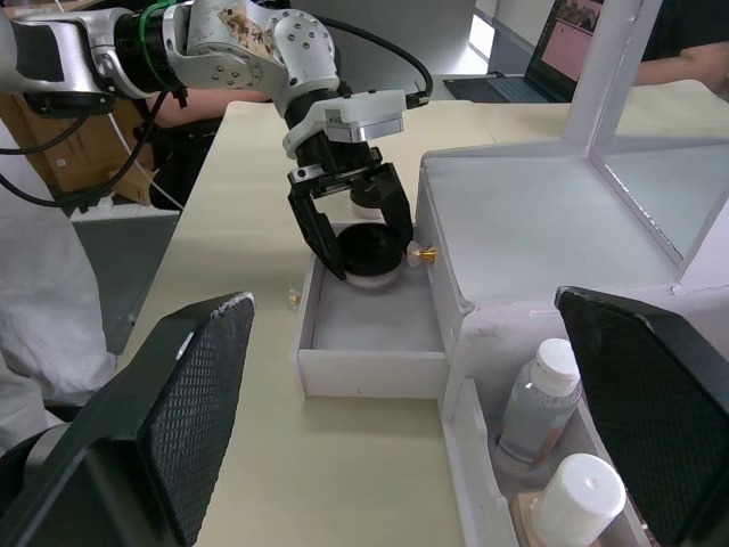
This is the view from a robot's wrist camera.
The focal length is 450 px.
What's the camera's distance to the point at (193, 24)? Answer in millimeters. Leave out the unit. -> 321
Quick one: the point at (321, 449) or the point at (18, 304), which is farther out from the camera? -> point at (18, 304)
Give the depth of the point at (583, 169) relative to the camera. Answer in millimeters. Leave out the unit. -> 341
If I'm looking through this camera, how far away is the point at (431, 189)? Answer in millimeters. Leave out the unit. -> 320
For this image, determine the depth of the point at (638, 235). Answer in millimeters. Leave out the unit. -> 278
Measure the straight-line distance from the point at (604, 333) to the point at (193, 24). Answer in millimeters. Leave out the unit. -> 348
